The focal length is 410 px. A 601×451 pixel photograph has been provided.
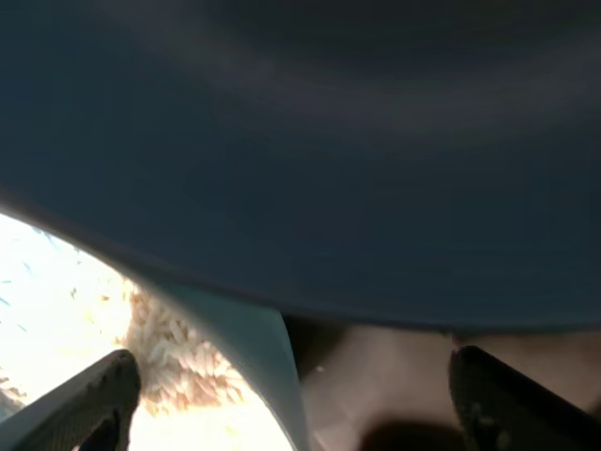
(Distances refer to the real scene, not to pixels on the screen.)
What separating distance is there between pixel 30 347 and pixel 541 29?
0.488ft

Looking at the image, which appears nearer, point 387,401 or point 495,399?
point 495,399

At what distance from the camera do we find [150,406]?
100 millimetres

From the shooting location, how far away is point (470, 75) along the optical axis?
0.298 feet

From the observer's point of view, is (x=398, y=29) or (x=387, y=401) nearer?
(x=398, y=29)

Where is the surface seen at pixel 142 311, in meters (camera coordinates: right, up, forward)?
(-0.039, -0.021, 0.099)

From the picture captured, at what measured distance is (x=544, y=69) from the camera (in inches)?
3.49

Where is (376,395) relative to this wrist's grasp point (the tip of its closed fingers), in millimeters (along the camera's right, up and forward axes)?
(24, -14, 20)

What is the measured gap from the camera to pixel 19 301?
10.8 cm

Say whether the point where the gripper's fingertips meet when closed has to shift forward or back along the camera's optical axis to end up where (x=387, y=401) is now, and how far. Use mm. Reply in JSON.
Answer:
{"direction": "forward", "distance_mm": 20}

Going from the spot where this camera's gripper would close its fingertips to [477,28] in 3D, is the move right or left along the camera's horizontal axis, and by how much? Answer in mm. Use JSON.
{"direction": "right", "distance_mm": 40}

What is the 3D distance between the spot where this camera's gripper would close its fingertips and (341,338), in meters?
0.020

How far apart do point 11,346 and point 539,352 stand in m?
0.143

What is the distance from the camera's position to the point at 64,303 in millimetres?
105

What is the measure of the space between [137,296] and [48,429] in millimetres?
42

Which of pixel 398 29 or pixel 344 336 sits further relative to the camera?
pixel 344 336

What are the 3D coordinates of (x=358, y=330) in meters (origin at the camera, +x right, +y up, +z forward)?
(0.015, -0.028, 0.109)

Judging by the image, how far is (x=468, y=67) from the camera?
9.1 centimetres

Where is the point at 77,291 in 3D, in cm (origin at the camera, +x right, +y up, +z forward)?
(-5.7, -1.7, 10.3)

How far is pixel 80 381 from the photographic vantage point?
73mm

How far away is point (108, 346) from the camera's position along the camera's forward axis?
10.3 cm

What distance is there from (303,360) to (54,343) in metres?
0.068

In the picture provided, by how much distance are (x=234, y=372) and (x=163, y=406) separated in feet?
0.068

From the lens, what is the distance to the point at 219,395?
0.097 meters
